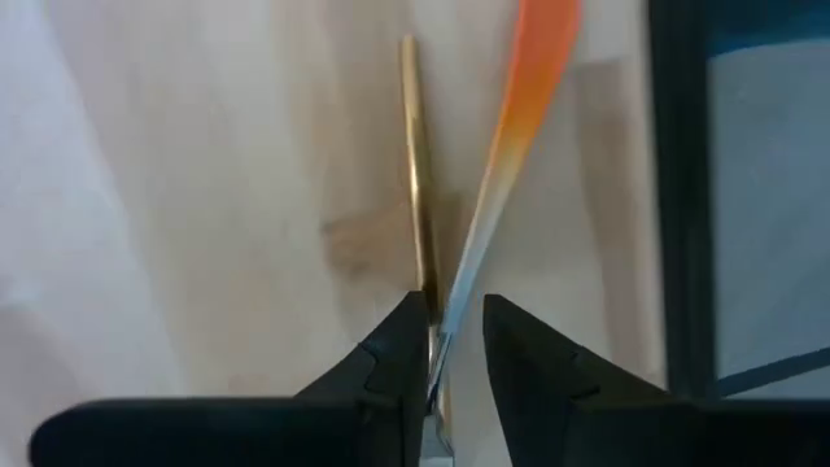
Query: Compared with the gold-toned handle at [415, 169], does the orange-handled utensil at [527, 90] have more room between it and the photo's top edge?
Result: no
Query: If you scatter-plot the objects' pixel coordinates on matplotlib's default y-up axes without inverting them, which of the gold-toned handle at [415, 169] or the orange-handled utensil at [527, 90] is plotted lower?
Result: the orange-handled utensil
